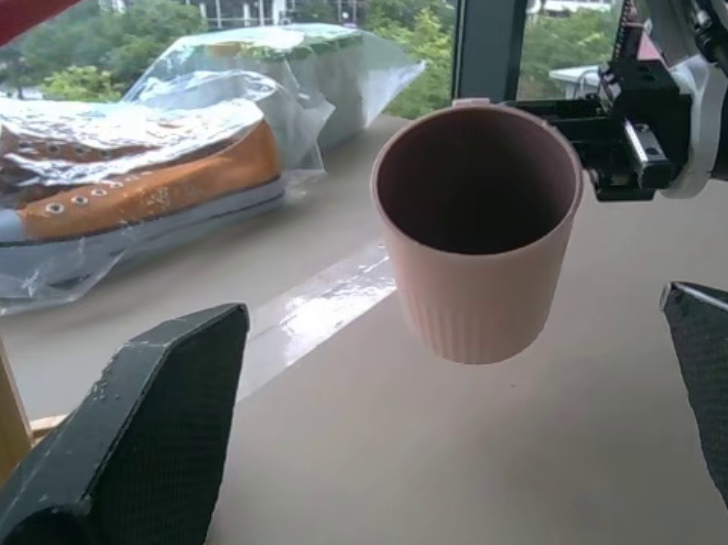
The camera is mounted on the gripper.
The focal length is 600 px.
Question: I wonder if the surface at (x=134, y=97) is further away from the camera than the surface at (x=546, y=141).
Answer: yep

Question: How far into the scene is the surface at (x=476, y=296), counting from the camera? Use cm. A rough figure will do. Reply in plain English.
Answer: The distance between the lens and the surface at (x=476, y=296) is 22cm.

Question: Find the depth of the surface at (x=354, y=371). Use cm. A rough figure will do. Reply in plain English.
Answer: The camera sees the surface at (x=354, y=371) at a depth of 33cm.

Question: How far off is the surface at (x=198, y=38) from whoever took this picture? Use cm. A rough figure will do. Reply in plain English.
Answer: The photo places the surface at (x=198, y=38) at a depth of 59cm.

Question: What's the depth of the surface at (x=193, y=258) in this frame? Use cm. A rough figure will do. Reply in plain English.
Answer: Looking through the camera, the surface at (x=193, y=258) is about 45cm away.

